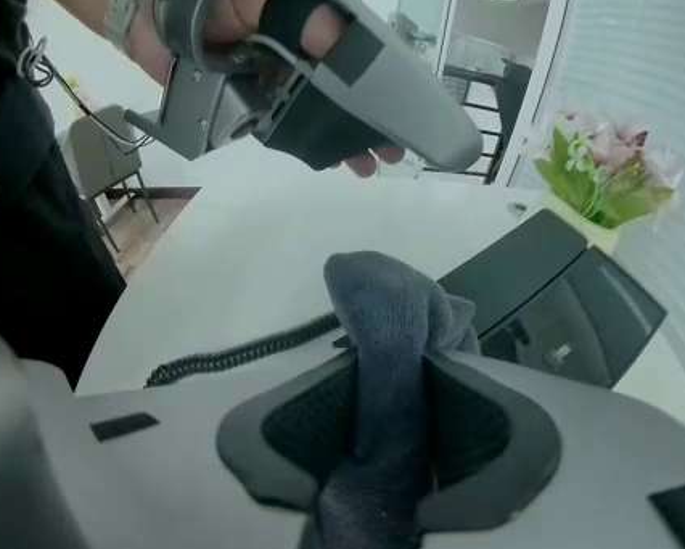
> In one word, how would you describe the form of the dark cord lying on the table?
Coiled
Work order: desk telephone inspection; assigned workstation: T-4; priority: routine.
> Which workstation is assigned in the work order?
Workstation T-4
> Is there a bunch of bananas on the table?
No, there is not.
> Farther one, the spot seen at column 563, row 287 or the surface at column 332, row 242?
Probably the surface at column 332, row 242.
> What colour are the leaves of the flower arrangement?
The leaves are green.
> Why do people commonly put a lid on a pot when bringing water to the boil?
A lid retains heat, so the water boils sooner.
